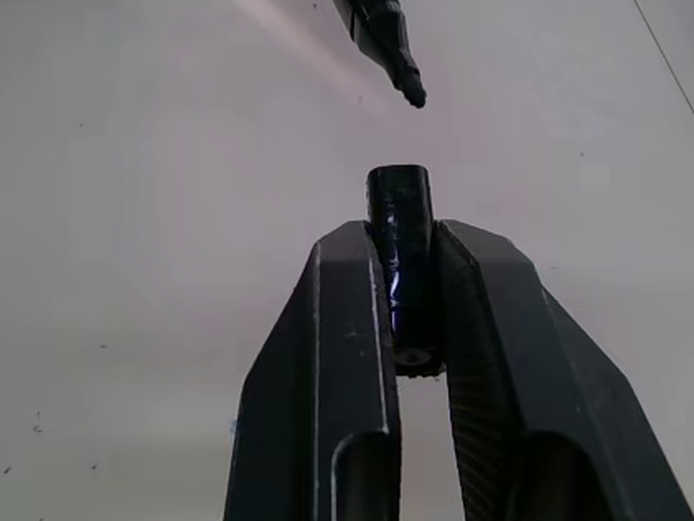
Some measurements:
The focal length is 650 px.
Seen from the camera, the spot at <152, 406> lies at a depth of 15 cm.
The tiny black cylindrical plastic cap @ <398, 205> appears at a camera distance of 10 cm.
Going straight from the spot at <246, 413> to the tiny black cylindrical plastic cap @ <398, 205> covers 5 cm.
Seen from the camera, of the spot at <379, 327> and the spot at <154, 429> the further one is the spot at <154, 429>.
